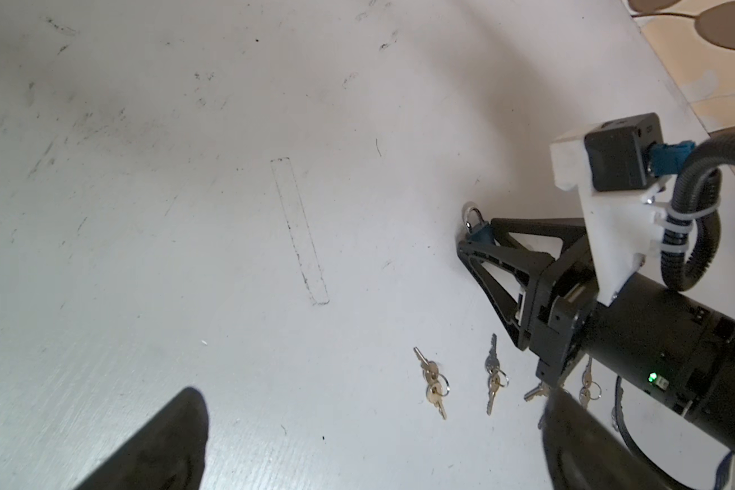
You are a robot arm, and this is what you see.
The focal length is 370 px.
Query: quick check: the keys left or right of the tool tip
Result: right
Query: How far forward until the jaws are level with the keys in mm? Roughly is fine.
Result: 133
